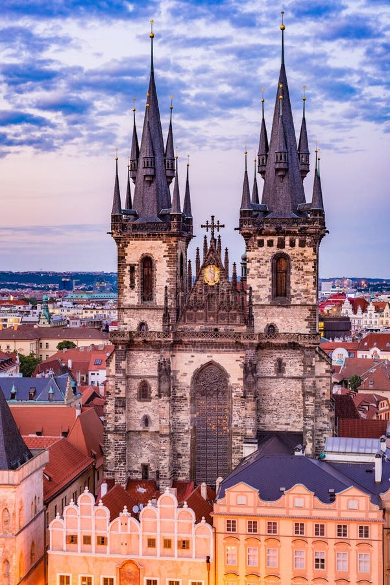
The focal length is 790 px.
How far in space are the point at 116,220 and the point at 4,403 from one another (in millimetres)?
20671

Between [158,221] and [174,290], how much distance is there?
562cm

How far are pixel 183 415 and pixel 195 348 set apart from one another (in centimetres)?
537

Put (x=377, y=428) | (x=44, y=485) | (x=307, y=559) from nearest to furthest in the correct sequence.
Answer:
(x=307, y=559), (x=44, y=485), (x=377, y=428)

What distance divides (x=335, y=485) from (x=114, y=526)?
43.4 feet

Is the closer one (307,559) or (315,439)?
(307,559)

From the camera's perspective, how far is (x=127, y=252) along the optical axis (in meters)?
64.2

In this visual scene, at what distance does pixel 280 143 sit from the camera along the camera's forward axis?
62500mm

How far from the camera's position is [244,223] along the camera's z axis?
203ft

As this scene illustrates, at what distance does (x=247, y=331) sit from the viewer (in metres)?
60.9

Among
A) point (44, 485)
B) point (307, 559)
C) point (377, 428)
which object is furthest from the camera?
point (377, 428)

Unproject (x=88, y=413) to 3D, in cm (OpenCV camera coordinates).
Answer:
(-1049, 1186, 7831)

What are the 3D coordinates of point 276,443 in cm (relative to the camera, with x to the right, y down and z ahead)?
(599, 1114, 5869)

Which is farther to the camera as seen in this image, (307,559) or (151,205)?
(151,205)

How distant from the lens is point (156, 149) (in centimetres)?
6569

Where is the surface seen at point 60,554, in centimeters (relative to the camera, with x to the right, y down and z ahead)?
(-798, 1556, 4722)

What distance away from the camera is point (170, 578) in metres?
46.5

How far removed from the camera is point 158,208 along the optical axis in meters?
64.4

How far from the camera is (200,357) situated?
6231cm

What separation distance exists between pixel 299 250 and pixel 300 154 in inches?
336

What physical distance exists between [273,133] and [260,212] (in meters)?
6.65

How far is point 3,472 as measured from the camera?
46281mm
